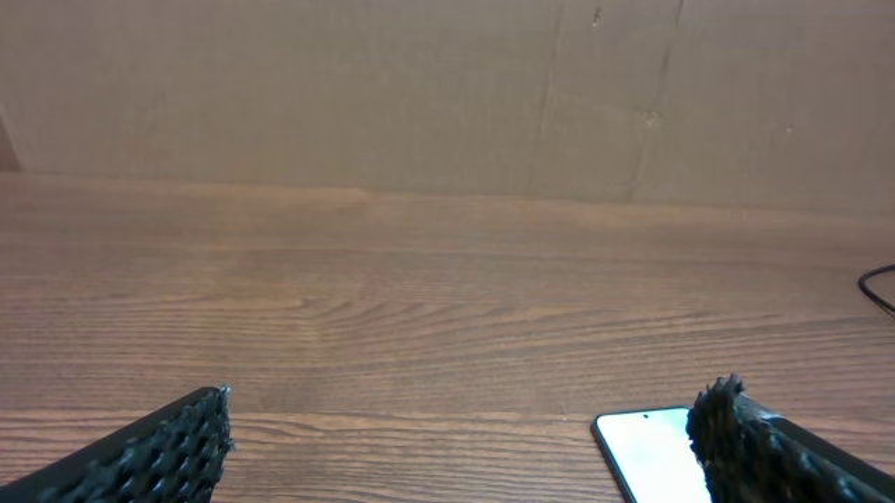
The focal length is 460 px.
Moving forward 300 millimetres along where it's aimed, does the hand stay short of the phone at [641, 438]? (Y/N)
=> N
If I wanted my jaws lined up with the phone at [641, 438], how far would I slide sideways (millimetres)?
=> About 123 millimetres to the right.
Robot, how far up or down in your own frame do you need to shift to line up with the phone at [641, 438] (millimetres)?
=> Moving 160 millimetres down aligns it.
